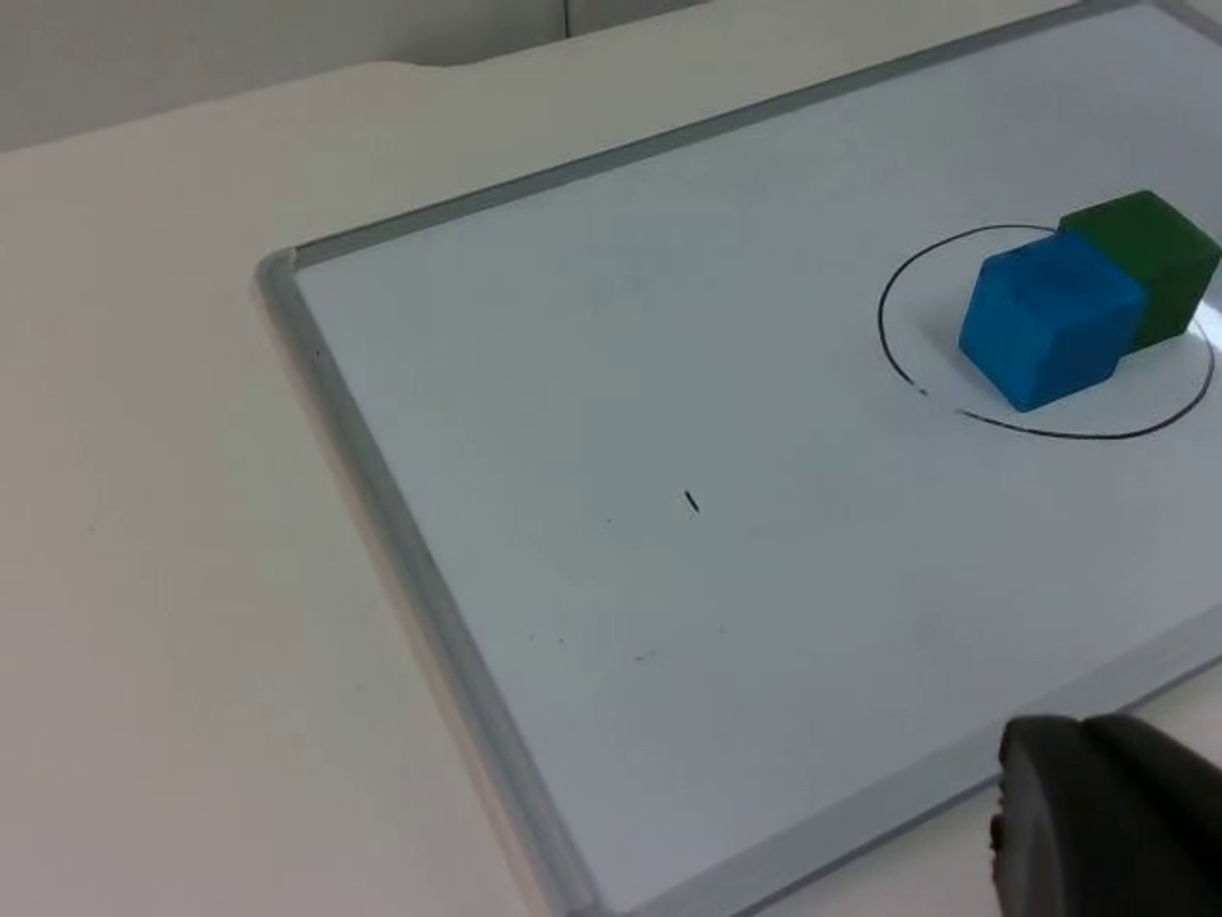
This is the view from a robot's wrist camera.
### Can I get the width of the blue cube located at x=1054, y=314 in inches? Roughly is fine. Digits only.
3

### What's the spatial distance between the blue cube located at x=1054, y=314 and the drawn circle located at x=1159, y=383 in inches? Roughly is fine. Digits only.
3

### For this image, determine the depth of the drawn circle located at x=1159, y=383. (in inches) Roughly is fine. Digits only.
21

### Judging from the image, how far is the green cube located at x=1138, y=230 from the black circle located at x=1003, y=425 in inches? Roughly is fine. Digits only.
4

